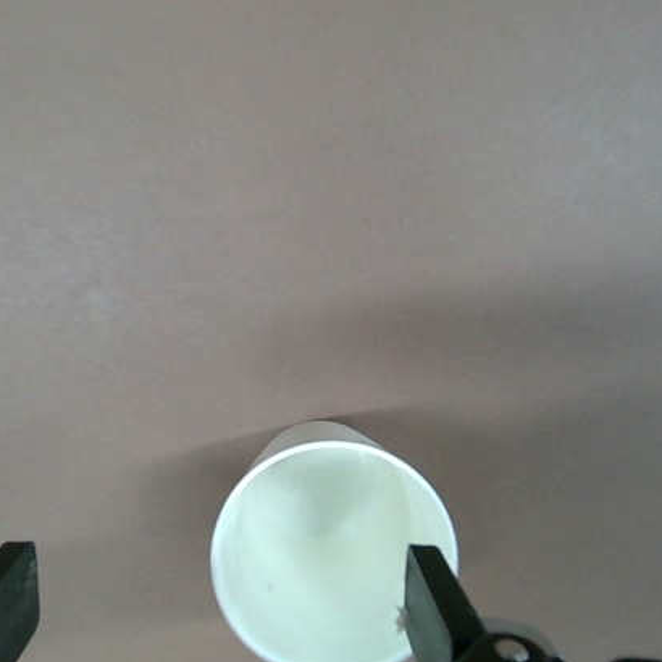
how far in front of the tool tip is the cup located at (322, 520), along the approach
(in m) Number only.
0.105
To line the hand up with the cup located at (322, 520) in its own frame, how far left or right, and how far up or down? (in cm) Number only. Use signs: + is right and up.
[3.7, -2.5]
